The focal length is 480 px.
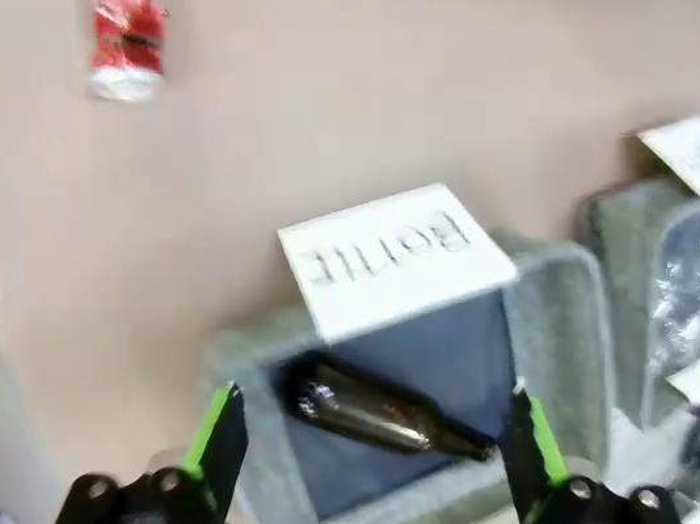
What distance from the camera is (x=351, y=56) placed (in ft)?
1.063

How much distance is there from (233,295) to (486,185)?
22.0cm

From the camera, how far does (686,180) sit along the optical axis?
0.368 meters

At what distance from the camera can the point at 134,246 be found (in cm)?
28.5

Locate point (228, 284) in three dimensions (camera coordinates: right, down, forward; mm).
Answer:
(-83, 15, 319)

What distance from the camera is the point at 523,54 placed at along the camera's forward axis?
378 mm

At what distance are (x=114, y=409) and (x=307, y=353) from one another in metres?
0.147

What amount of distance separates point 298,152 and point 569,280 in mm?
223

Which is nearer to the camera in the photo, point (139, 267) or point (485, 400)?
point (139, 267)

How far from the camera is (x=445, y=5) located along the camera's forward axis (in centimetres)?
34.6

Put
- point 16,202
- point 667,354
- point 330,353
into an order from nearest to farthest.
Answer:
1. point 16,202
2. point 330,353
3. point 667,354

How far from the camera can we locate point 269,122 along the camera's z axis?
30.7 cm

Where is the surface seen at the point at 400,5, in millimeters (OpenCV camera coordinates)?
(40, -199, 331)

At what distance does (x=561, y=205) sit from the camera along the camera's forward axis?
1.342 feet

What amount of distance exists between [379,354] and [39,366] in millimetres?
252

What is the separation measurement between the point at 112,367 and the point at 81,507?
24.3cm

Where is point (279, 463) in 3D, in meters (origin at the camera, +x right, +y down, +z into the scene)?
(-0.051, 0.149, 0.328)

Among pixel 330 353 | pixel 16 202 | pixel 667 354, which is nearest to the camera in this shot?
pixel 16 202

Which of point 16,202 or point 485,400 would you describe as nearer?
point 16,202

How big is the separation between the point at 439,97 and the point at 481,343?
208 millimetres

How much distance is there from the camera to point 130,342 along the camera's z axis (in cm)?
29.8

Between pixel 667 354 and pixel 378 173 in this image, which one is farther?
pixel 667 354

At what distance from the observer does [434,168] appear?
362 millimetres
